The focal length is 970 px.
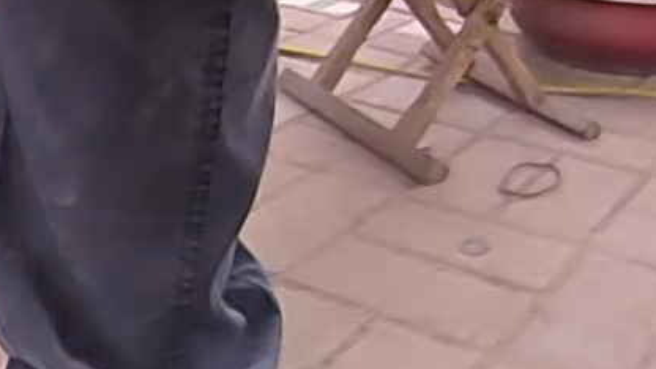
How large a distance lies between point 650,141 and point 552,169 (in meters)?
0.12

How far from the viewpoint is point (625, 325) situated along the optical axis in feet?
2.45

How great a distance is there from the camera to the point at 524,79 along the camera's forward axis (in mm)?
1084

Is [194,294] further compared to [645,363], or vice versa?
[645,363]

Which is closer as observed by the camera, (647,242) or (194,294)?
(194,294)

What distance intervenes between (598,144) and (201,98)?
2.387 feet

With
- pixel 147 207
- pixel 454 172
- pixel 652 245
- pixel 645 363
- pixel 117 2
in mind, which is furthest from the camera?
pixel 454 172

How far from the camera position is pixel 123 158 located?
0.41m

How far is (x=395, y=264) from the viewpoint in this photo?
2.761 feet

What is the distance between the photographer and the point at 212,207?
16.39 inches

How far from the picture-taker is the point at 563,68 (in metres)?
1.23

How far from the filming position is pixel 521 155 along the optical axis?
3.350 ft

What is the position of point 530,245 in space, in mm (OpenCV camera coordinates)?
(180, 54, 855)

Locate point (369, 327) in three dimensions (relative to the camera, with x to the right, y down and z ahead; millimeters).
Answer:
(33, 110, 760)

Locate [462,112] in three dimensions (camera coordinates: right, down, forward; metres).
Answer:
(0.161, -0.085, 1.146)

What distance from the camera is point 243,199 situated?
0.42 metres

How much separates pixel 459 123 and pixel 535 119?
0.10 metres

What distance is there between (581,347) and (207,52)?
0.44m

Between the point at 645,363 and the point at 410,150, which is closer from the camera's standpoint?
the point at 645,363

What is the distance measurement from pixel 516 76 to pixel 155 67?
772 millimetres

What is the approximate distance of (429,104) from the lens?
1014 millimetres

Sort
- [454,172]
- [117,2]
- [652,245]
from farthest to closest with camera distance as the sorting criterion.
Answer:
[454,172]
[652,245]
[117,2]

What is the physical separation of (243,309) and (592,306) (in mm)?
375
